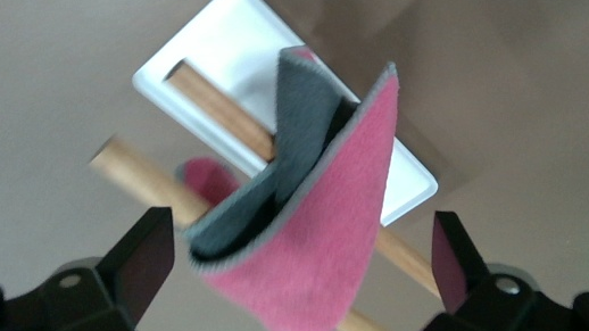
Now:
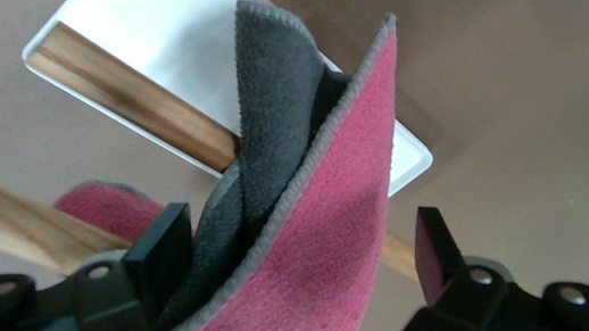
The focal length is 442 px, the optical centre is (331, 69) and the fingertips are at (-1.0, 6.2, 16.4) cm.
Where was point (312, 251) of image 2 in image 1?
[319, 228]
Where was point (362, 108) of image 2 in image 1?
[363, 130]
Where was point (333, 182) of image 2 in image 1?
[337, 182]
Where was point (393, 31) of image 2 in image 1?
[394, 75]
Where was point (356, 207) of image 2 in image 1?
[355, 202]
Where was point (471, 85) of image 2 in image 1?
[472, 128]
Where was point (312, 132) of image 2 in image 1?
[324, 145]
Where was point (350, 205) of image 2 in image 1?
[350, 200]
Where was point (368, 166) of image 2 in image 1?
[365, 173]
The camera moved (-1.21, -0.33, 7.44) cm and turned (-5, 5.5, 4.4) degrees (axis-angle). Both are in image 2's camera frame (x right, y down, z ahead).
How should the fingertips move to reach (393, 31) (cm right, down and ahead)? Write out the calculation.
Same point in image 1: (394, 75)
Lens distortion: small
Corrected for the turn = (394, 75) rotated by (5, -5.5, -4.4) degrees = (350, 33)
Parallax in x = 350 - 393 = -43 px
Pixels from centre = 350 - 331 = 19 px
Depth = (focal length * move right - pixels from centre * move ahead) / parallax = (442 * (-1.21) - 19 * 7.44) / (-43) = (-534.82 - 141.36) / (-43) = -676.18 / (-43) = 15.7 cm
Right of the camera = (x - centre x) * depth / focal length = (393 - 331) * 15.7 / 442 = 2.2 cm
Down from the camera = (y - centre y) * depth / focal length = (31 - 69) * 15.7 / 442 = -1.3 cm
From the fingertips = (right, down, depth) - fingertips = (2.2, -1.3, 15.7) - (-1.0, 6.2, 16.4) = (3.2, -7.5, -0.7) cm
Is that point where the fingertips would close? no
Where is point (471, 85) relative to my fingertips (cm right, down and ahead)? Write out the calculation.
Same point in image 1: (472, 128)
Lens distortion: small
Corrected for the turn = (472, 128) rotated by (5, -5.5, -4.4) degrees = (428, 79)
Parallax in x = 428 - 471 = -43 px
Pixels from centre = 428 - 331 = 97 px
Depth = (focal length * move right - pixels from centre * move ahead) / parallax = (442 * (-1.21) - 97 * 7.44) / (-43) = (-534.82 - 721.68) / (-43) = -1256.5 / (-43) = 29.2 cm
Right of the camera = (x - centre x) * depth / focal length = (471 - 331) * 29.2 / 442 = 9.2 cm
Down from the camera = (y - centre y) * depth / focal length = (85 - 69) * 29.2 / 442 = 1.1 cm
From the fingertips = (right, down, depth) - fingertips = (9.2, 1.1, 29.2) - (-1.0, 6.2, 16.4) = (10.2, -5.1, 12.8) cm
Is that point where the fingertips would close? no
